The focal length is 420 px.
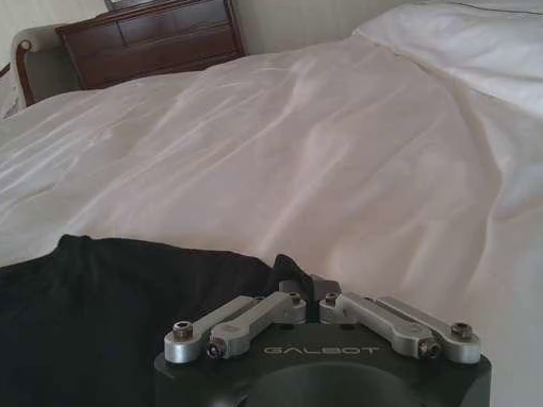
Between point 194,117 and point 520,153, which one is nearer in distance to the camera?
point 520,153

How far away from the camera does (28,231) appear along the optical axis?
48.6 centimetres

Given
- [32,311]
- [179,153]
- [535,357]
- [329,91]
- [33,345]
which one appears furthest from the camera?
[329,91]

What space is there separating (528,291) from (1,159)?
0.926 meters

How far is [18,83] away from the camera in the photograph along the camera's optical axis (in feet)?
8.572

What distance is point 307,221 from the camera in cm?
38.6

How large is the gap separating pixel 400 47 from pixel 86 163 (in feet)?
2.370

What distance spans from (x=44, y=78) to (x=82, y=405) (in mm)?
3016

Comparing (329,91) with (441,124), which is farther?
(329,91)

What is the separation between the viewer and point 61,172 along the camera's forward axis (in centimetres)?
64.8

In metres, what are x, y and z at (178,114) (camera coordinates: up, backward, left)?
(0.179, -0.834, 0.185)

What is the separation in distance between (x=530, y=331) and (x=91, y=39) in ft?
10.113

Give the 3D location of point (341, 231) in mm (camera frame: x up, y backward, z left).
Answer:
(-24, -356, -60)

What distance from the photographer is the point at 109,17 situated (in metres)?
2.682

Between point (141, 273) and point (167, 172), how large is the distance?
0.700 feet

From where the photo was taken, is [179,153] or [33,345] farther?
[179,153]

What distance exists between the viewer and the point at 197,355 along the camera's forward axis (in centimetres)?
13.3

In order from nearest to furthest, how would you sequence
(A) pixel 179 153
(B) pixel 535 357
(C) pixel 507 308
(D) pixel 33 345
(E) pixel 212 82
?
(B) pixel 535 357 < (C) pixel 507 308 < (D) pixel 33 345 < (A) pixel 179 153 < (E) pixel 212 82

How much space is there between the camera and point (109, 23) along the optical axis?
269.9 cm

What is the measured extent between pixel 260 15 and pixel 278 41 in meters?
0.237

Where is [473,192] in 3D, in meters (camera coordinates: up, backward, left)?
(0.009, -0.350, -0.173)

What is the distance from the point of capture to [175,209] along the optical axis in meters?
0.454

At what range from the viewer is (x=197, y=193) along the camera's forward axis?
476 millimetres
